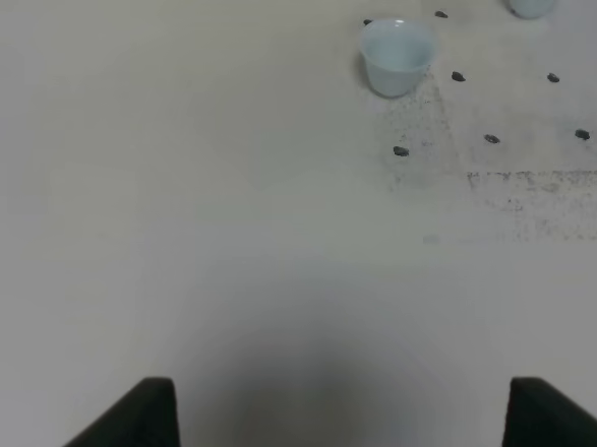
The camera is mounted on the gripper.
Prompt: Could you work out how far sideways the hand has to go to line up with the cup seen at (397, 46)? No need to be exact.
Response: Right 5 centimetres.

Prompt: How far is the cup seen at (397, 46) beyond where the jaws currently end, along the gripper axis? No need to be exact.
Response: Approximately 39 centimetres.

